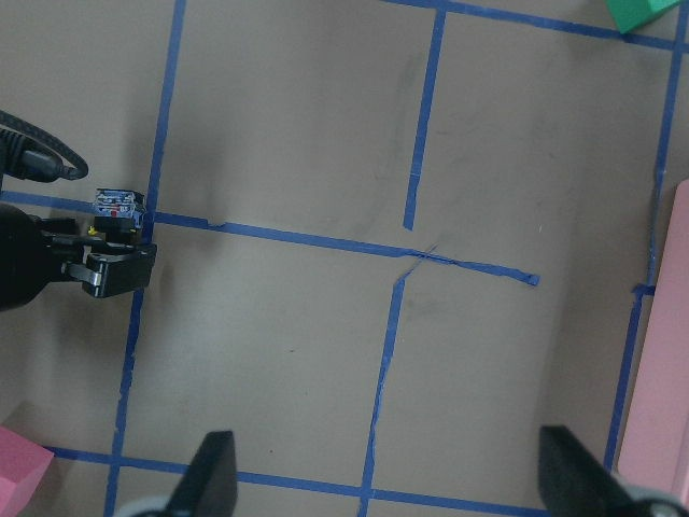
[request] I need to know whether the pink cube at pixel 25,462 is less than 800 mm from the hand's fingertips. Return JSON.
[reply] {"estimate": true}
